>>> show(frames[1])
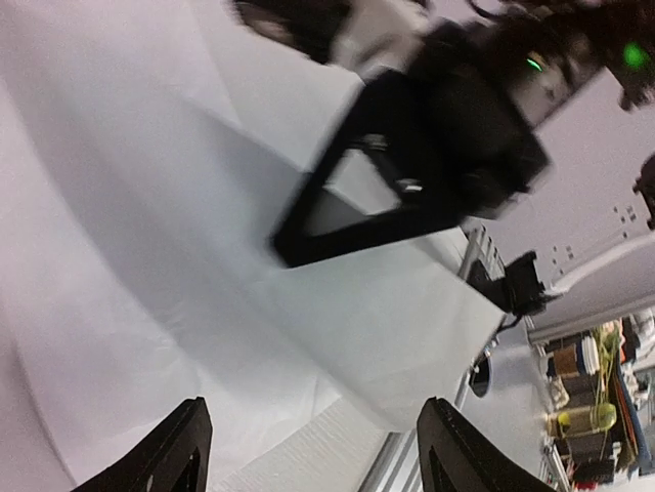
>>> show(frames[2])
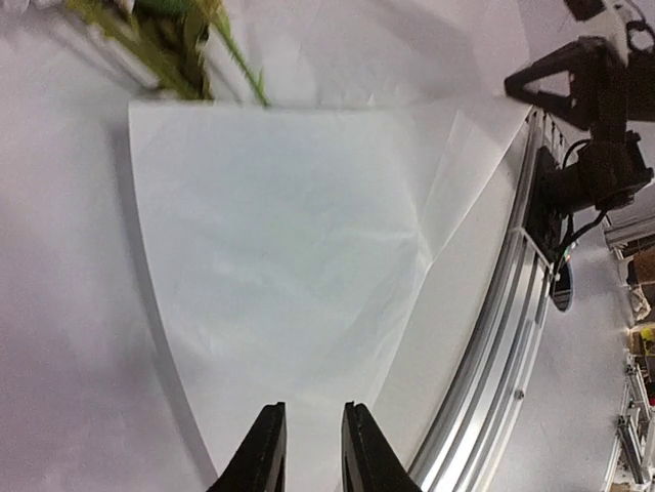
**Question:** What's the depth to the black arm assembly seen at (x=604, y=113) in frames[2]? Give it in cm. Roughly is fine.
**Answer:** 19 centimetres from the camera.

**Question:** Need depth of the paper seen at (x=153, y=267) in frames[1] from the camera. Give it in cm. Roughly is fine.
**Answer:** Roughly 25 centimetres from the viewpoint.

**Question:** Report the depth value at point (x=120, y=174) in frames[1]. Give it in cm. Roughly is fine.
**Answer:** Close to 25 centimetres.

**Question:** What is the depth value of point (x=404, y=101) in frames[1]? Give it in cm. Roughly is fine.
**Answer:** Maybe 12 centimetres.

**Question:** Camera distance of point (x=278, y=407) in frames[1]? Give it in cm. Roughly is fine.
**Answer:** Point (x=278, y=407) in frames[1] sits about 27 centimetres away.

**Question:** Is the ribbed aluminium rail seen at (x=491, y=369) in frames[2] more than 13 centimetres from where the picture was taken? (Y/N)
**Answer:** Y

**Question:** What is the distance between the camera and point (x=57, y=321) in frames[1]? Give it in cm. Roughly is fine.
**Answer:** Around 19 centimetres.

